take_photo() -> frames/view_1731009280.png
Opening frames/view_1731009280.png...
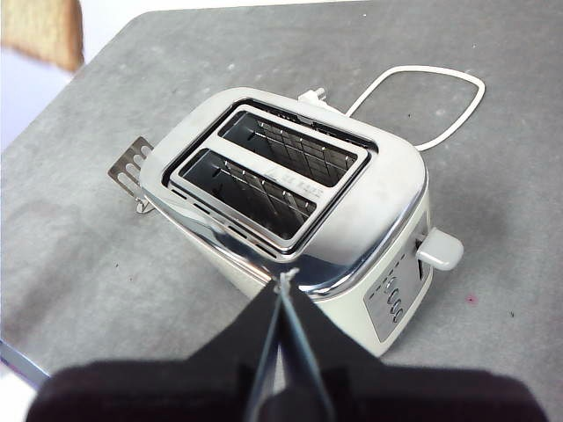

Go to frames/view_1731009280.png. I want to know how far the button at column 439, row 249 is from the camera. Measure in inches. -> About 11.5 inches.
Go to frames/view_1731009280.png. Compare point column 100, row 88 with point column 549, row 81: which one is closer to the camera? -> Point column 549, row 81 is in front.
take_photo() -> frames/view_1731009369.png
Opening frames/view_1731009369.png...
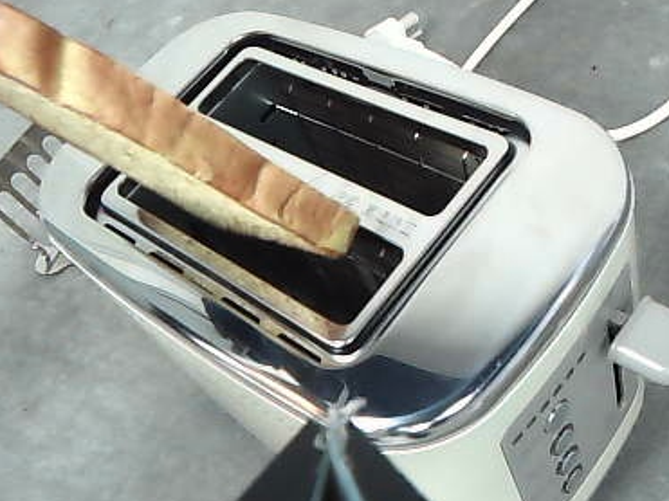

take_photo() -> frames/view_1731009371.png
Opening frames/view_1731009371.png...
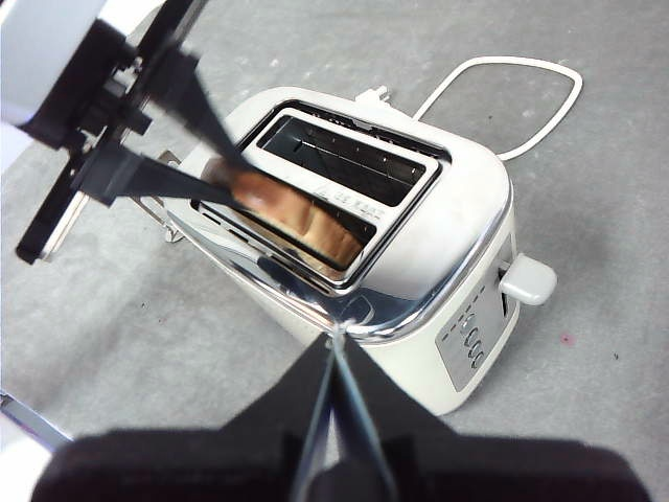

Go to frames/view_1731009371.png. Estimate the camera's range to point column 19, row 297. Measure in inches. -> 25.7 inches.
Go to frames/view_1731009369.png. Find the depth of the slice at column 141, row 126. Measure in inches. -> Looks like 8.9 inches.
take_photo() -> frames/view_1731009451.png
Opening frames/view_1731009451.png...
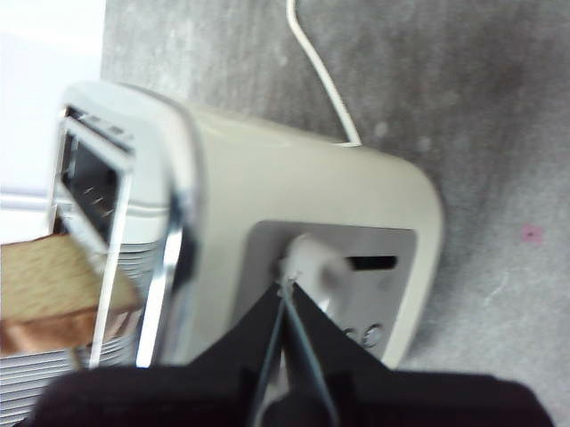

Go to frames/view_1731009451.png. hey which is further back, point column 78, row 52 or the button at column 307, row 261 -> It would be point column 78, row 52.
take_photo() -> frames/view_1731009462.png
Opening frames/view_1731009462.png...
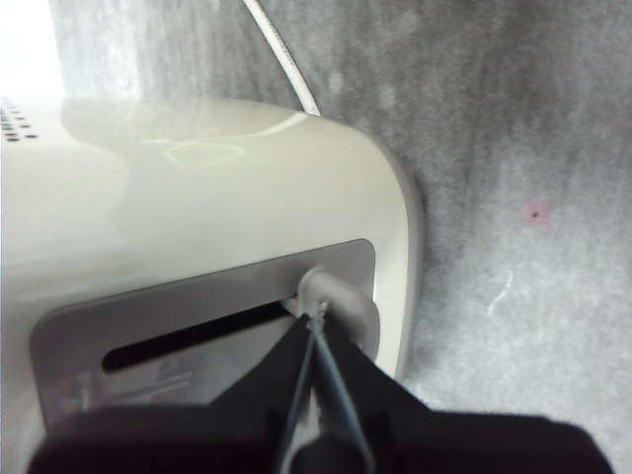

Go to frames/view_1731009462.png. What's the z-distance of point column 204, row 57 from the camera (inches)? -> That's 13.8 inches.
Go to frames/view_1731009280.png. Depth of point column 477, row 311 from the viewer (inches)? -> 15.4 inches.
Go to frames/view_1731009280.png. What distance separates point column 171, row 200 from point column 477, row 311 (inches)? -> Just about 12.2 inches.
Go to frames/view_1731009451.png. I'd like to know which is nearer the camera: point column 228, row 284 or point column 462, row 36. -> Point column 228, row 284 sits closer.
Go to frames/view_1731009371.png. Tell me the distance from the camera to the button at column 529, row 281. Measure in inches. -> It's 11.3 inches away.
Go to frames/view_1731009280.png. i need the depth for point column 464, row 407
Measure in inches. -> Looks like 2.1 inches.
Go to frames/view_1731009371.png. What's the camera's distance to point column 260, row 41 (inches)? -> Around 32.0 inches.
